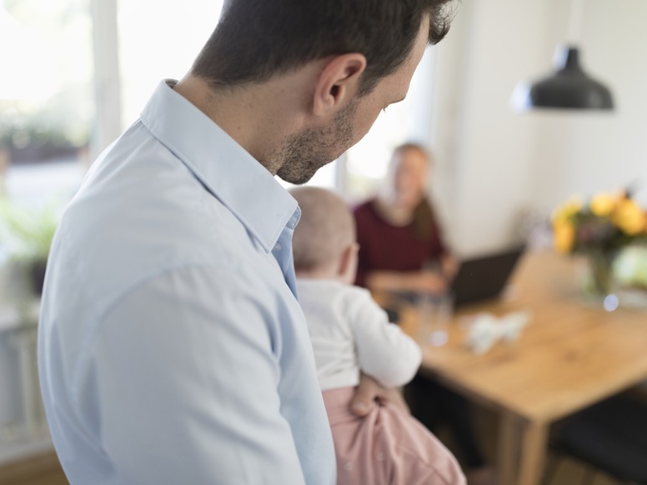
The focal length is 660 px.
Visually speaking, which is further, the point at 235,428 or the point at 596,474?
the point at 596,474

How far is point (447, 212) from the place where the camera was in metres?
4.02

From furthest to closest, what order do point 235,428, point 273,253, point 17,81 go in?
point 17,81 > point 273,253 > point 235,428

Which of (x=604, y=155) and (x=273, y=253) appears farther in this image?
(x=604, y=155)

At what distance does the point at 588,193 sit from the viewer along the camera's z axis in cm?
390

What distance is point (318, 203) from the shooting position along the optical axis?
132 centimetres

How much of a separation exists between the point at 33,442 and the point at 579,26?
11.7ft

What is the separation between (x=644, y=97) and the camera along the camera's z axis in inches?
140

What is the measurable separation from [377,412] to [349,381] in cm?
8

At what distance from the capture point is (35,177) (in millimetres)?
2590

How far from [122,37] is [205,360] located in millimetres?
2322

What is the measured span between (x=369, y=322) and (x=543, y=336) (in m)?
1.22

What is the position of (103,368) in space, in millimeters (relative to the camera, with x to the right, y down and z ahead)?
(-189, 108, 565)

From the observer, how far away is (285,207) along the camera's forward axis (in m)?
0.73

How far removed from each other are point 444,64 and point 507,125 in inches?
23.9

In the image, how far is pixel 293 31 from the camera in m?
0.66

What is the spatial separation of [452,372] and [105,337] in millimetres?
1483

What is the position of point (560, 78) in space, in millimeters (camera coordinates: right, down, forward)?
(856, -591, 2368)

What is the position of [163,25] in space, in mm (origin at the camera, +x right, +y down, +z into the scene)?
(-658, -891, 2697)

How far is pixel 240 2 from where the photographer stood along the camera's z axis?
0.68m

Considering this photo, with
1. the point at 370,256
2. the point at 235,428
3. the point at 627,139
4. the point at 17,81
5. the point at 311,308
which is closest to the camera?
the point at 235,428

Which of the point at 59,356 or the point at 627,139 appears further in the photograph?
the point at 627,139

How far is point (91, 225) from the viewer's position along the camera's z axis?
2.00ft
